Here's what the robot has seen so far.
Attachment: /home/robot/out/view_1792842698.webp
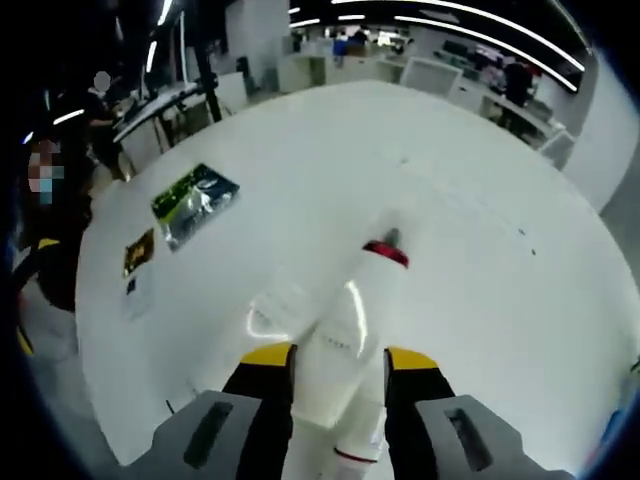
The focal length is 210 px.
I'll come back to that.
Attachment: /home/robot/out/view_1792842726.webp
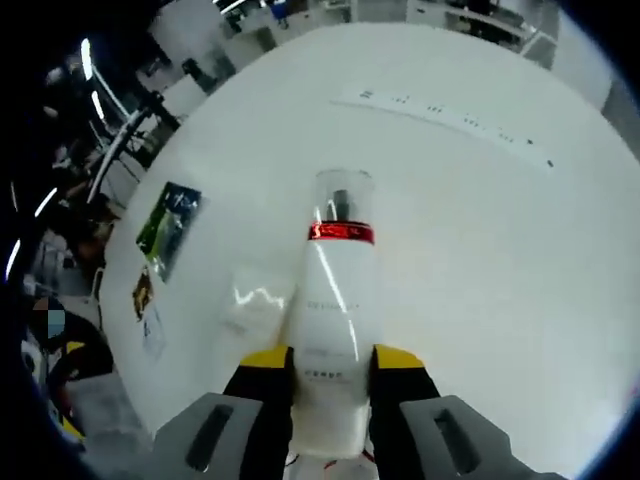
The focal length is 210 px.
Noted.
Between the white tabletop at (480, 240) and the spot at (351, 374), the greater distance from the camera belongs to the white tabletop at (480, 240).
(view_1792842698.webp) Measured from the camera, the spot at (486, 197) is 24.4 cm away.
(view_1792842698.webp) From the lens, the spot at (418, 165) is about 27.9 cm away.
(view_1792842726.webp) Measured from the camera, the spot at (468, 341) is 10.7 cm away.
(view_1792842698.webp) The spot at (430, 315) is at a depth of 15.9 cm.
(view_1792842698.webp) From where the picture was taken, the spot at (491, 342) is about 13.8 cm away.
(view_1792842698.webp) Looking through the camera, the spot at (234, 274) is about 18.4 cm away.
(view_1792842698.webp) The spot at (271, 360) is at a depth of 8.4 cm.
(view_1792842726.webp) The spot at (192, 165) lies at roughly 26.1 cm from the camera.
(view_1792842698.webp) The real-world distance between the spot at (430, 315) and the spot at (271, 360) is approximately 13.3 cm.
